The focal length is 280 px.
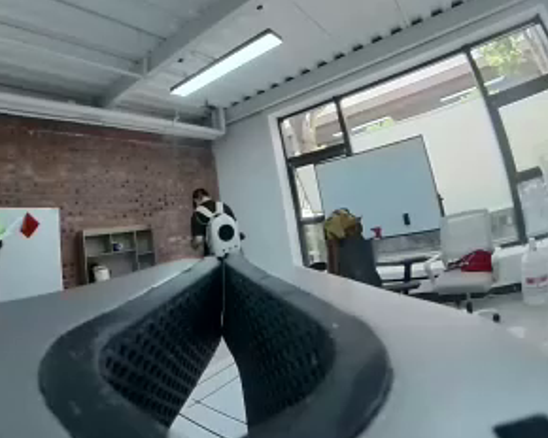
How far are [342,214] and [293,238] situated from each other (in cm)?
184.9

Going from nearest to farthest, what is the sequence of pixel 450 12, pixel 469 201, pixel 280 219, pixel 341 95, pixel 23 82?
1. pixel 23 82
2. pixel 450 12
3. pixel 469 201
4. pixel 341 95
5. pixel 280 219

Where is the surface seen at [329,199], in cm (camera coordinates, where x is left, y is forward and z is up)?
(-58.7, 309.8, 19.6)

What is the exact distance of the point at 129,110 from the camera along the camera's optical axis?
3237 mm

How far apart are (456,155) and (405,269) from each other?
59.29 inches

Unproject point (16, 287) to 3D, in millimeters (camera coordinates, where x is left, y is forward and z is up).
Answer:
(1834, 1703, -662)

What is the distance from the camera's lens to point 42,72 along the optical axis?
1.952 m

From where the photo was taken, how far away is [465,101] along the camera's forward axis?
273.2 cm

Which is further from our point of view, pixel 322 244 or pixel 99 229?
pixel 322 244

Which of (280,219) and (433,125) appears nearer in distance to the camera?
(433,125)

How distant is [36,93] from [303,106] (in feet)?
10.914

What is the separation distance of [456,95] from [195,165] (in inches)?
137.00

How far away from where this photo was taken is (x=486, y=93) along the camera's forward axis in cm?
256.8

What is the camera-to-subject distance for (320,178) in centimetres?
313.4

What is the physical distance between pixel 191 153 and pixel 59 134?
192.2 centimetres

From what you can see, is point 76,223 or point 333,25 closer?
point 333,25

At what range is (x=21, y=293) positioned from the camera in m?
1.740

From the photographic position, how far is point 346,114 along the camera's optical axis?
347.1 cm

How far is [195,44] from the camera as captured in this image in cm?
186.3

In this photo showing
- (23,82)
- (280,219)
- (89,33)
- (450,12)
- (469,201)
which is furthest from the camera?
(280,219)

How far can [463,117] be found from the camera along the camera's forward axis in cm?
278.0

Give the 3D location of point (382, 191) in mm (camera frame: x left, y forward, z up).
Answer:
(-1046, 2787, 228)

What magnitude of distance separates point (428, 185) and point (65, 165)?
3577 millimetres
